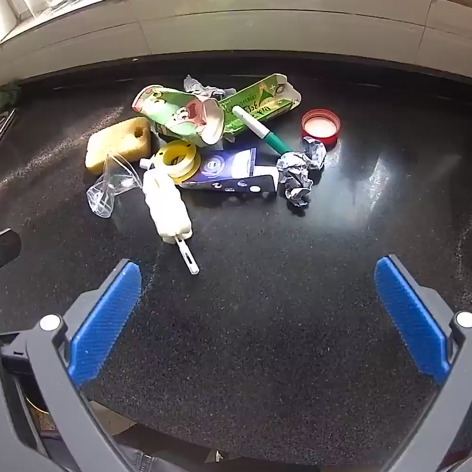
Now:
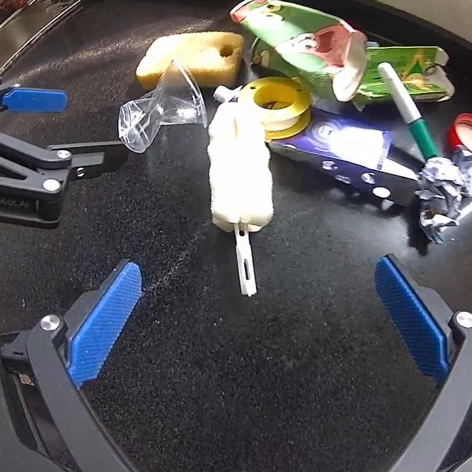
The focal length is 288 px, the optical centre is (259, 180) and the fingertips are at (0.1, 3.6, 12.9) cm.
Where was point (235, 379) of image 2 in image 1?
[209, 328]
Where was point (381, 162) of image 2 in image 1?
[252, 170]
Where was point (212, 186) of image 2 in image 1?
[154, 221]
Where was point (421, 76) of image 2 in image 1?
[272, 97]
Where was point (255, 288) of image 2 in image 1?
[198, 269]
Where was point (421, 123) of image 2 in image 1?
[271, 135]
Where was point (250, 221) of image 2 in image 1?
[181, 231]
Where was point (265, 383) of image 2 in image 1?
[227, 325]
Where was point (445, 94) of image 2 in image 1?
[292, 103]
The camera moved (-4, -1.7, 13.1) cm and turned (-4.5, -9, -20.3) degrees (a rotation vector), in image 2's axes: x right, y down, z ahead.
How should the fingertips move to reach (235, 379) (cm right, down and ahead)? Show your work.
Match in image 1: (209, 328)
Lens distortion: too large to triangulate
Depth ~ 15.3 cm
Right of the camera ~ -1.5 cm
Down from the camera ~ 12.8 cm
Offset = (right, down, depth) - fingertips = (-1.5, 12.8, 15.3) - (0.1, 3.6, 12.9) = (-1.6, 9.2, 2.4) cm
Is that point where the fingertips would close? no
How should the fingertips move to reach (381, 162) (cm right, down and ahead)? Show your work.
Match in image 1: (252, 170)
Lens distortion: too large to triangulate
Depth ~ 20.6 cm
Right of the camera ~ 9.3 cm
Down from the camera ~ -1.4 cm
Offset = (right, down, depth) - fingertips = (9.3, -1.4, 20.6) - (0.1, 3.6, 12.9) = (9.2, -5.0, 7.7) cm
Is that point where the fingertips would close? no
